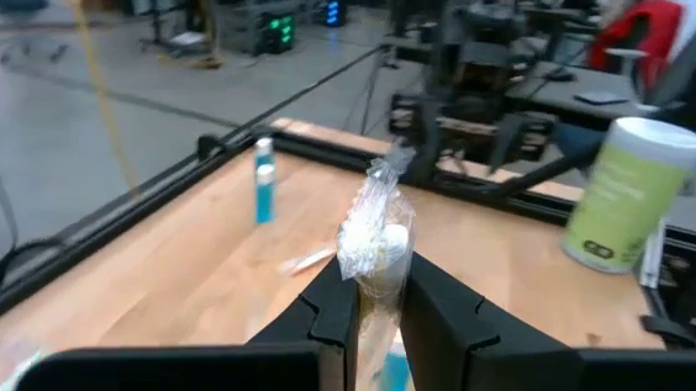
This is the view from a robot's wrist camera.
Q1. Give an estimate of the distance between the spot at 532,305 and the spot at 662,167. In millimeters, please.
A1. 245 millimeters.

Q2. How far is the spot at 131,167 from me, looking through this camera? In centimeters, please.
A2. 242.5 centimeters.

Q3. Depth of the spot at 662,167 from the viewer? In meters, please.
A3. 0.521 meters.

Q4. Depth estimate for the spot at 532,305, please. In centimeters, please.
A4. 54.1 centimeters.

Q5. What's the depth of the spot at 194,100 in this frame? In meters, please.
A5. 3.501 meters.

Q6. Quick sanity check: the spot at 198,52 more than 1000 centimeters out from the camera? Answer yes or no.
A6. No.

